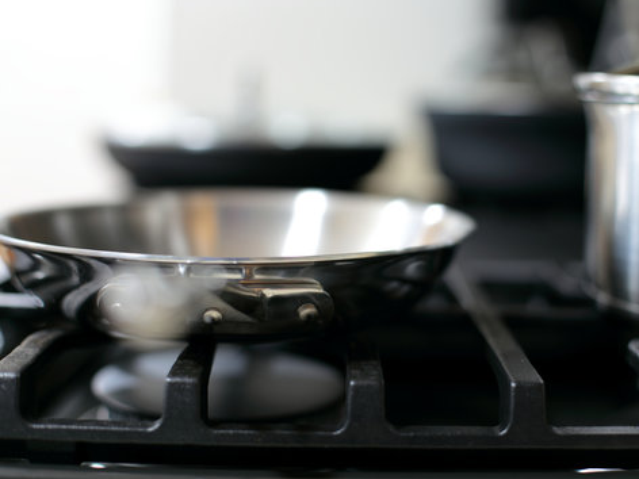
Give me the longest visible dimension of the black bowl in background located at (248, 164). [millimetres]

246 millimetres

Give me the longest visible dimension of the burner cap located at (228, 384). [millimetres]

115 millimetres

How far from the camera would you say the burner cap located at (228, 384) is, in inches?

22.6 inches

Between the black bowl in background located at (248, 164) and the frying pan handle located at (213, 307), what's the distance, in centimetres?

62.6 centimetres

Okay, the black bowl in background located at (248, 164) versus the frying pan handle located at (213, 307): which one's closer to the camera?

The frying pan handle

